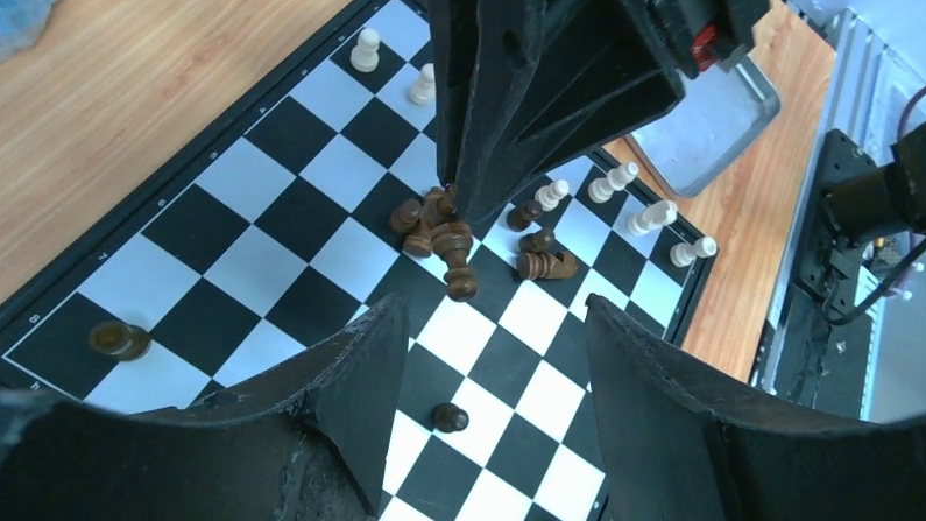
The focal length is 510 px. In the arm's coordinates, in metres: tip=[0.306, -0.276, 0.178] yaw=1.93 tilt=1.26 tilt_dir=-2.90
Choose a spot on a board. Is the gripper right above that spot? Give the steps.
Board: pixel (240, 258)
Where the gripper would land: (406, 359)
Offset right in the picture ≈ -0.090 m
Offset up in the picture ≈ 0.045 m
Picture right, in the arm's axes = (cos(yaw), sin(yaw)) = (cos(1.93), sin(1.93)) = (-0.352, 0.936)
Picture up, in the arm's axes = (-sin(yaw), cos(yaw)) = (-0.936, -0.352)
Move = offset right × picture right + offset up × picture up = -0.090 × (-0.352, 0.936) + 0.045 × (-0.936, -0.352) = (-0.010, -0.100) m
Goal = tip + move = (0.306, -0.276) + (-0.010, -0.100) = (0.296, -0.376) m
Length of the move = √((-0.010)² + (-0.100)²) = 0.100 m
Lined up (within 0.02 m)? 0.100 ≥ 0.02, so no
